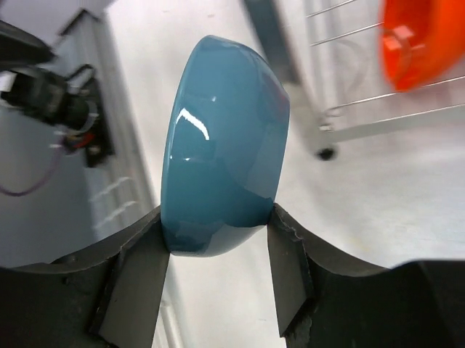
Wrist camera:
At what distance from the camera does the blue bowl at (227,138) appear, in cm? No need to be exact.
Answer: The camera is separated from the blue bowl at (227,138) by 10 centimeters.
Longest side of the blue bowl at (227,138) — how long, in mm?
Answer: At full length, the blue bowl at (227,138) measures close to 92 millimeters.
